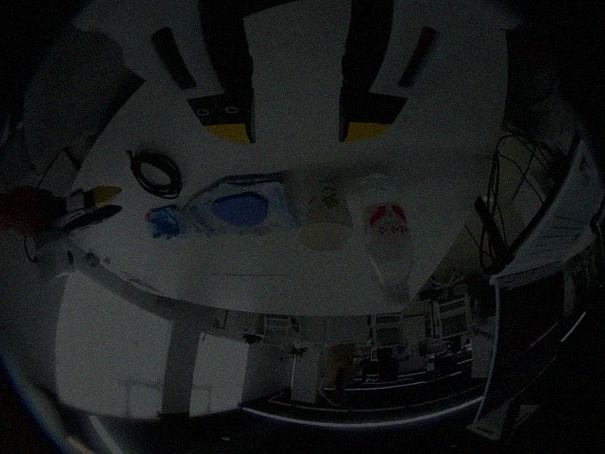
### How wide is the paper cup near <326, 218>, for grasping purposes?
2.4 inches

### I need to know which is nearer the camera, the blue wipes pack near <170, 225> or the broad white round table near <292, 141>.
the broad white round table

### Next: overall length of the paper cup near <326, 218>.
3.5 inches

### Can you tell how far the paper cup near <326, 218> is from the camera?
9.2 inches

